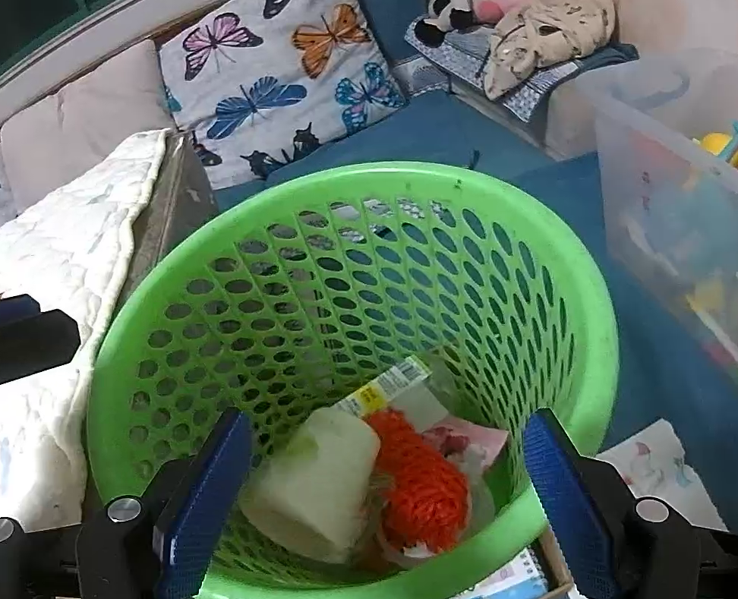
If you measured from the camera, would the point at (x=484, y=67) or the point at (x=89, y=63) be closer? point at (x=484, y=67)
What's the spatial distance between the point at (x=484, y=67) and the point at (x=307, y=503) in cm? 95.7
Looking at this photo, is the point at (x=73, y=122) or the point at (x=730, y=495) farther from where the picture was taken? point at (x=73, y=122)
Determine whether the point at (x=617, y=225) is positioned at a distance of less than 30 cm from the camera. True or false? false
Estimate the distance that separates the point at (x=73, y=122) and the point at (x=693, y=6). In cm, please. 141.5
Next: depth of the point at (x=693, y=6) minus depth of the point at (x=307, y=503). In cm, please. 24.8
